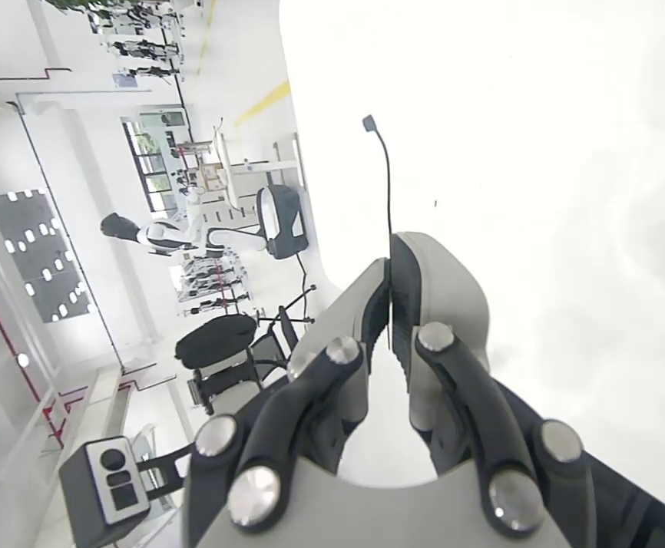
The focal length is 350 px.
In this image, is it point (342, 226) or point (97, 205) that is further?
point (97, 205)

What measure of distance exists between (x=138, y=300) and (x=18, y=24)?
13.107 ft

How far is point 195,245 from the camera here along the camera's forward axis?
3.094 metres

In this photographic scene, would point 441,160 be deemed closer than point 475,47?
No

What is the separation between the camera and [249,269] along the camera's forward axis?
496.7 cm

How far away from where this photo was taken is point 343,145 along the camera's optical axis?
57.4cm

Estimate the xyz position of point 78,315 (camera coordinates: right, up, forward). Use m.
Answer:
(-4.068, -0.647, 6.492)

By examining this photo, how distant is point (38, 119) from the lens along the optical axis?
18.780 ft

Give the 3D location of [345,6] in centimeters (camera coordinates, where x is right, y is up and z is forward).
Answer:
(2.0, 37.1, 45.3)

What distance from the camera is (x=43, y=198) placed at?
6126 mm

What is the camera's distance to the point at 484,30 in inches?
10.18

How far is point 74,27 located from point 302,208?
4.613 metres

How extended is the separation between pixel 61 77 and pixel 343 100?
685.2 cm

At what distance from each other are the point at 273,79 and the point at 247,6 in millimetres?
790

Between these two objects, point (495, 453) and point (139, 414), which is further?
point (139, 414)

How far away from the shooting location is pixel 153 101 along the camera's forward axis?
19.679 ft

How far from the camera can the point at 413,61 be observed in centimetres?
35.2
